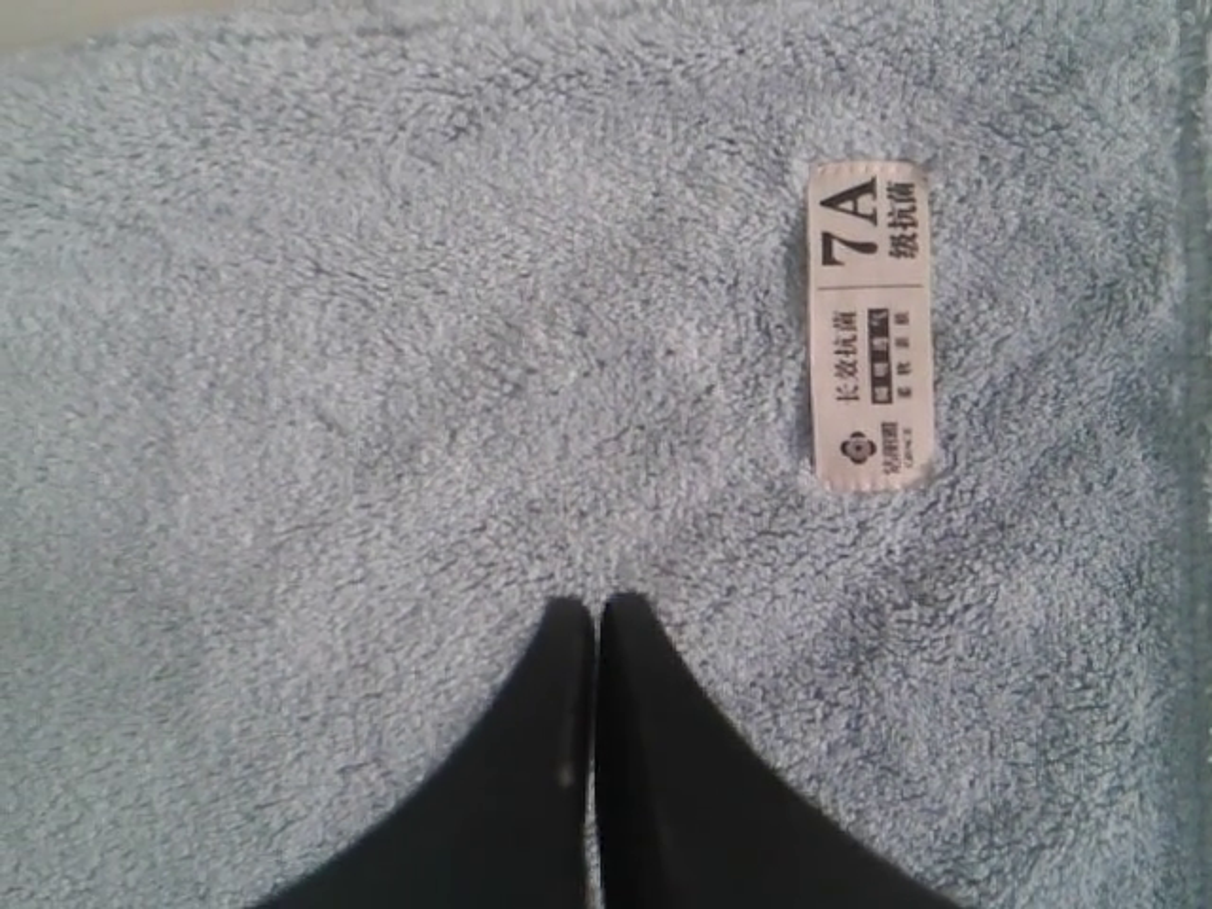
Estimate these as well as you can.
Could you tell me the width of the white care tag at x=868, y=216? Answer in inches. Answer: About 0.8 inches across.
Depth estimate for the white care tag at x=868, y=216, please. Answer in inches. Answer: 6.5 inches, roughly.
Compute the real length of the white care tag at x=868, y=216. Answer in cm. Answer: close to 5.8 centimetres
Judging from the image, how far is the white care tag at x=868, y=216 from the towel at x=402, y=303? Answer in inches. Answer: Looks like 3.4 inches.
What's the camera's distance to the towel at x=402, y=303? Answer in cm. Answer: Roughly 17.4 centimetres from the viewpoint.
